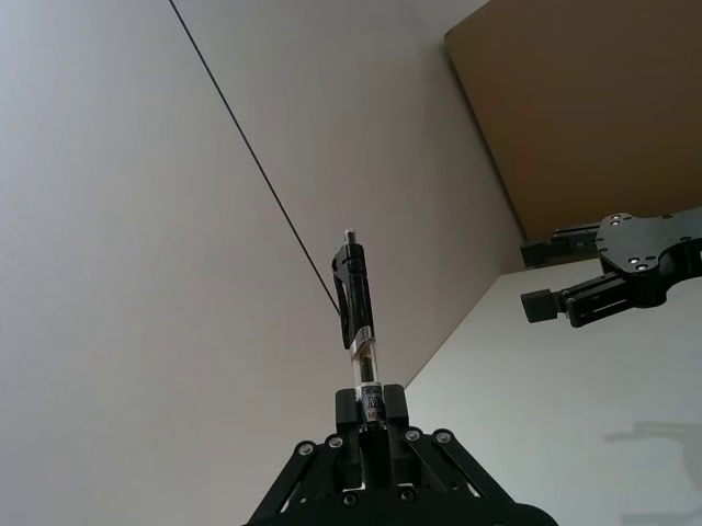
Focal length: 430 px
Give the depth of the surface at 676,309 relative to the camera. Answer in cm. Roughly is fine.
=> 57
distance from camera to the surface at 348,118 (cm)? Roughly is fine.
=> 73
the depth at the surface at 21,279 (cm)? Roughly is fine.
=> 40
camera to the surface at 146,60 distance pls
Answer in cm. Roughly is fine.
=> 52
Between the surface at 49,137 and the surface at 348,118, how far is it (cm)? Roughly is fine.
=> 43
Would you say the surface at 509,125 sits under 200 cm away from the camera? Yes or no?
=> yes
